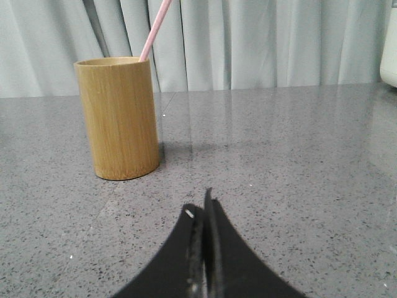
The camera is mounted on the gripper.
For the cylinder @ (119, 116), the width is 77 millimetres.
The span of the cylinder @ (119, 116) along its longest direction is 149 millimetres.
